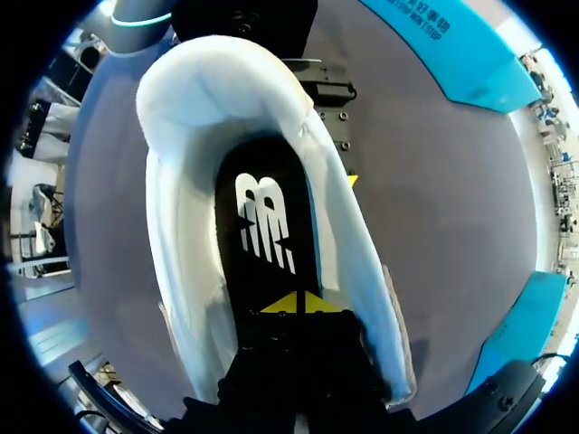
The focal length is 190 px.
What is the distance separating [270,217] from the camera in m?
0.103

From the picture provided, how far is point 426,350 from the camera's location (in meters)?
0.155

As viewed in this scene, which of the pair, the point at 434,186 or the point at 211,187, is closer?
the point at 211,187

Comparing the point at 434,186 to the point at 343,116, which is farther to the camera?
the point at 434,186

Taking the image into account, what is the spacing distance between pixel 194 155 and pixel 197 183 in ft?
0.059

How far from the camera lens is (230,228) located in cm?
10.2

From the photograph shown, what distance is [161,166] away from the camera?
55 mm

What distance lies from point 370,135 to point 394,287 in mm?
141

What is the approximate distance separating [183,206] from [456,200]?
0.241m

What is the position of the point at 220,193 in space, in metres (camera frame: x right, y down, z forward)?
(-0.048, -0.017, 0.103)

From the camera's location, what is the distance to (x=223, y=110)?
2.05 inches

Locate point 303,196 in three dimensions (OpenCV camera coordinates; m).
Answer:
(0.001, -0.014, 0.101)

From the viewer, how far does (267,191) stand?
10.2 centimetres

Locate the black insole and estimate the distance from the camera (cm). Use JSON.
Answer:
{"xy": [262, 190], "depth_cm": 10.2}

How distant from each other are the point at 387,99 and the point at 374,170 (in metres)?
0.089

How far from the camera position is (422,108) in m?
0.159

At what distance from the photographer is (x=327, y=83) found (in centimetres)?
9.0

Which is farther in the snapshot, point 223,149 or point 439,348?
point 439,348
